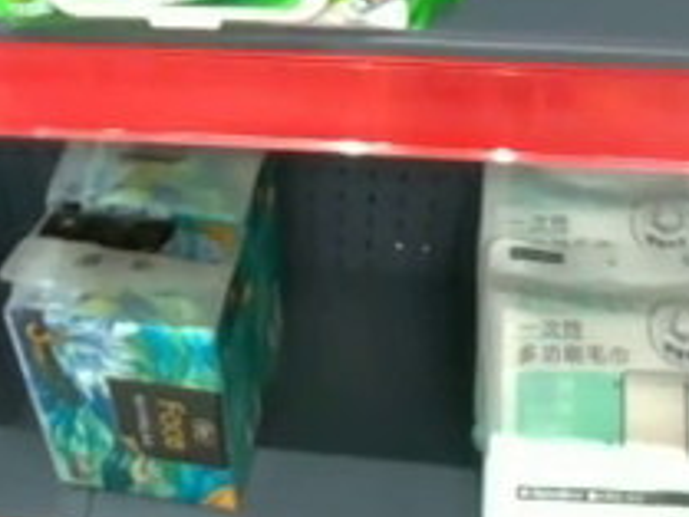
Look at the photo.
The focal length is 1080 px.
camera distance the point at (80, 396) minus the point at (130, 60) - 214mm
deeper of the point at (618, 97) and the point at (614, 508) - the point at (614, 508)
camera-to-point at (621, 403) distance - 714mm
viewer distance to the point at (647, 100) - 443mm
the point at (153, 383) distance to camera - 644mm
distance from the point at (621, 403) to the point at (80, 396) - 348mm
